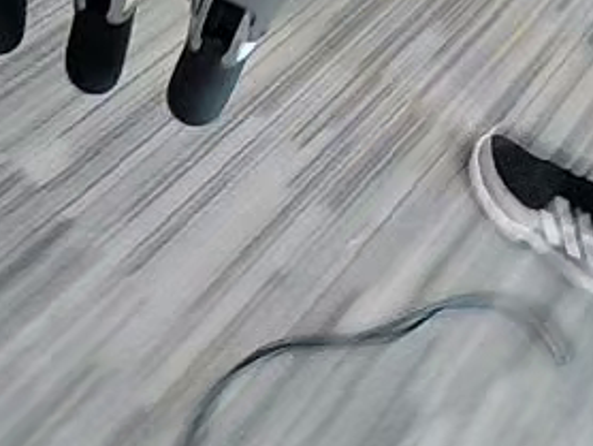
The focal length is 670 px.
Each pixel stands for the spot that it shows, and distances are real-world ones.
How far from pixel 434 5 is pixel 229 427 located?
66.1 cm

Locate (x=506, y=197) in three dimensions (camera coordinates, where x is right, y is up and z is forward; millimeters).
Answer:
(246, 29, 888)

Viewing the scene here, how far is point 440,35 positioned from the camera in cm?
98.9

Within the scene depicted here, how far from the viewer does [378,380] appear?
0.750 m

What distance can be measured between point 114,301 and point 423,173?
17.04 inches

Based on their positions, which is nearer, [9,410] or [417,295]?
[9,410]

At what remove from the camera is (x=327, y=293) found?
0.761 meters

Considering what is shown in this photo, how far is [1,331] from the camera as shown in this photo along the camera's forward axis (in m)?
0.582

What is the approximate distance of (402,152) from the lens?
0.886 m

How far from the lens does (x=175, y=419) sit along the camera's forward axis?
0.628 m

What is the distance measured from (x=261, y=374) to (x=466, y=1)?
634mm

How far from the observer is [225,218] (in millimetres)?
734

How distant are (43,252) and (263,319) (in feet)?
0.781

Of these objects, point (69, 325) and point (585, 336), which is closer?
point (69, 325)

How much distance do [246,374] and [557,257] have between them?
17.04 inches

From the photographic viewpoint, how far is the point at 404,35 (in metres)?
0.967

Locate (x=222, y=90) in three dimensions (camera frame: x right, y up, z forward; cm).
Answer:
(-1.6, 2.8, 14.3)

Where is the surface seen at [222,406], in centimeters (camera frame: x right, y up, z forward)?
(-7.2, -18.2, 65.8)

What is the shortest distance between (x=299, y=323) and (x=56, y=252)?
0.877 feet

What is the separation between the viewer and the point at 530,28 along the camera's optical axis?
1043 mm
